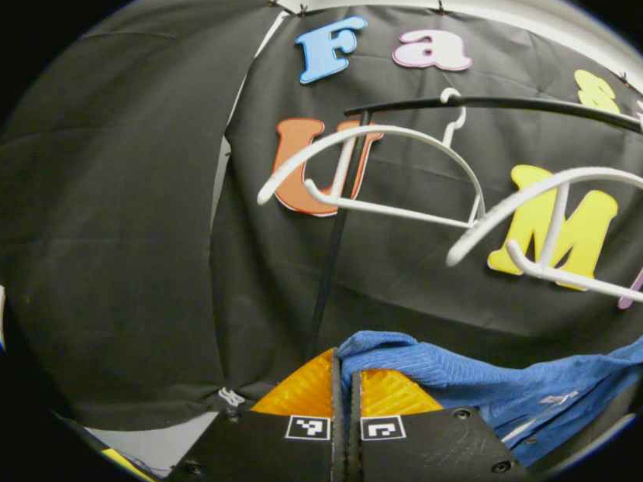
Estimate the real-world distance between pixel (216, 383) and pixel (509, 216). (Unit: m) 1.178
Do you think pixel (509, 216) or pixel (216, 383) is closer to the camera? pixel (509, 216)
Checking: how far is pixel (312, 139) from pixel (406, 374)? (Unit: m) 0.610
